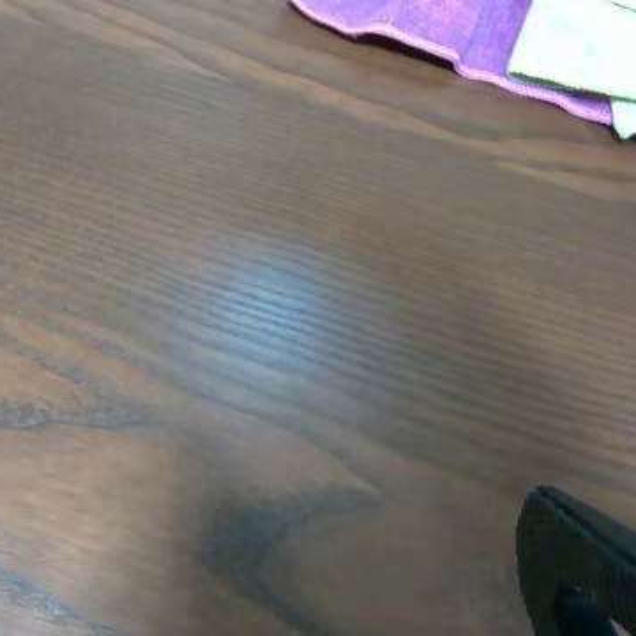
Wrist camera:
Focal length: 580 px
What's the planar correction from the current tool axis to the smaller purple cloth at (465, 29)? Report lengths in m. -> 0.119 m right / 0.084 m up.
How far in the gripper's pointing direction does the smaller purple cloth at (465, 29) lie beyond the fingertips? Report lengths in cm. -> Approximately 26.7 cm.
